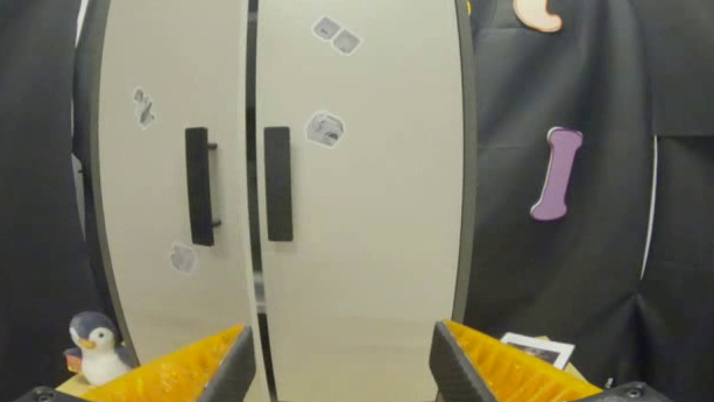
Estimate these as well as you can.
1. How far back from the lens is the cabinet at [282, 142] (inches)?
It's about 14.4 inches away.
2. From the camera, how far is pixel [55, 154] (inches)?
Close to 34.0 inches.
3. Depth to pixel [499, 389], please. In inches, please.
About 3.8 inches from the camera.
4. distance from the cabinet at [282, 142] to pixel [453, 210] (inches)?
Estimated: 8.6 inches.
5. how far away is pixel [552, 53] from the camera in this shot
In inches, please.
I'd say 35.9 inches.
6. What's farther from the viewpoint: pixel [336, 375] or pixel [93, 368]?
The more distant is pixel [93, 368].
7. Which is the more faraway one, pixel [453, 210] or pixel [571, 224]?
Pixel [571, 224] is the farther one.
